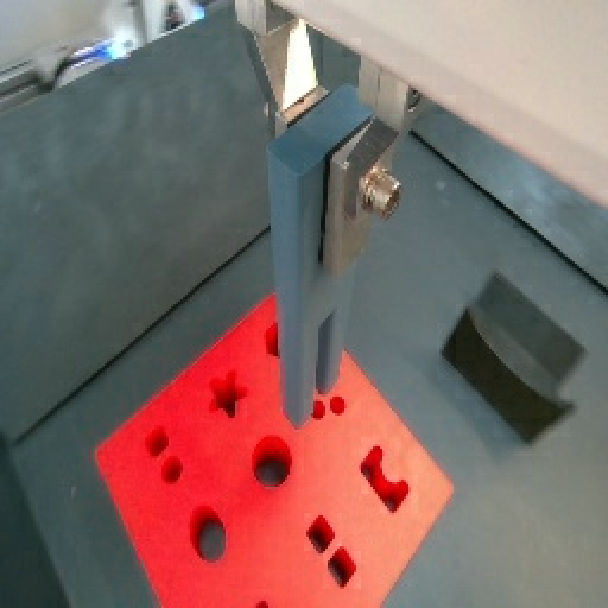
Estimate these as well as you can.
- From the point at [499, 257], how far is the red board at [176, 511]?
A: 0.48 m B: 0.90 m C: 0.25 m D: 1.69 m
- A
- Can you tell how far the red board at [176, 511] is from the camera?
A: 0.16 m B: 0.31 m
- B
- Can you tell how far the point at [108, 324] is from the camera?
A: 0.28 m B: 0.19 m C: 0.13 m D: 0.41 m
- D
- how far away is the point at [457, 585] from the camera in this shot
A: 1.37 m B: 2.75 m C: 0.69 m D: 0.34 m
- D
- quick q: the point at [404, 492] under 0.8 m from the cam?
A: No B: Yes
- B
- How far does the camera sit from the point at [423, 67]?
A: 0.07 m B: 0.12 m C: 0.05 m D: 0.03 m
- A
